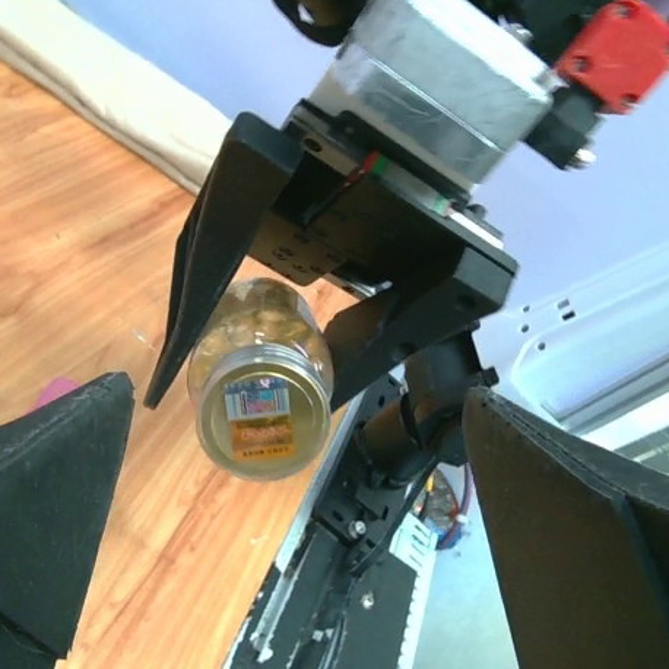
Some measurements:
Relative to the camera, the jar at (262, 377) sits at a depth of 16.4 centimetres.
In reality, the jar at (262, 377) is 4.7 centimetres wide.
